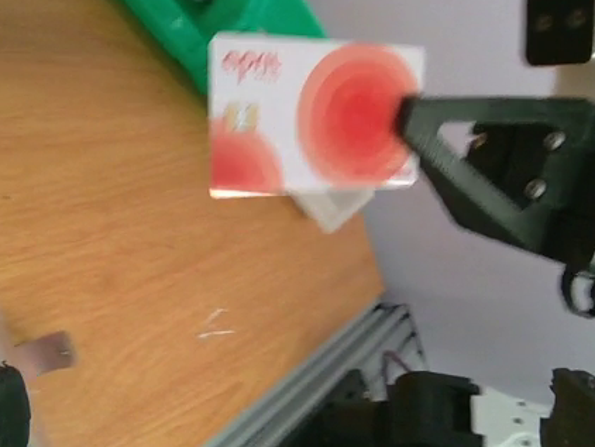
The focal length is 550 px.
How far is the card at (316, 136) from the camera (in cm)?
19.7
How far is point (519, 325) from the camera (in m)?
0.748
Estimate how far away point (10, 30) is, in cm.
37.3
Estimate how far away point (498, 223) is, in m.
0.222
